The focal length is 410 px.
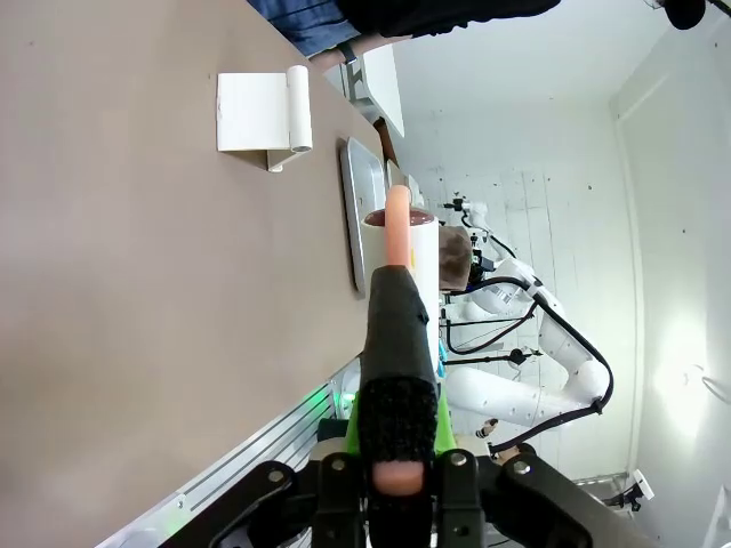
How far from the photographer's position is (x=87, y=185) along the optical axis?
0.875ft

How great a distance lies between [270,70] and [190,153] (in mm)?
266

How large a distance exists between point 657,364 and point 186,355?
3636 millimetres

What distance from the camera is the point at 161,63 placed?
1.134ft

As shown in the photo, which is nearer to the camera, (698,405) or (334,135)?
(334,135)

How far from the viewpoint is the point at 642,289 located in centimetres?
309.7

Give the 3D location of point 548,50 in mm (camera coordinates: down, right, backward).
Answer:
(-1754, 1400, -2622)

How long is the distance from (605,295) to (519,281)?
9.069 feet

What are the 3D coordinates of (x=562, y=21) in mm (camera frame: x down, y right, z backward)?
(-1801, 1369, -2259)

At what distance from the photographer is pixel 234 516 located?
0.084 m

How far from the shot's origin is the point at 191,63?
15.47 inches

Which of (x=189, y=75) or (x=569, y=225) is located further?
(x=569, y=225)

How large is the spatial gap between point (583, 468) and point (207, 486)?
412.9 cm

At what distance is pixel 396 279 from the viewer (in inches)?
6.24

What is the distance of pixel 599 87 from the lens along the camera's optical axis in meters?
2.933

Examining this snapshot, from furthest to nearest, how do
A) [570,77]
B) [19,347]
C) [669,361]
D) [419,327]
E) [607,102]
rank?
[607,102], [570,77], [669,361], [19,347], [419,327]

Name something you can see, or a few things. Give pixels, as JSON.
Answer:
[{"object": "lint roller", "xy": [415, 257]}]

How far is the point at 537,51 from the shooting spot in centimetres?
267.0
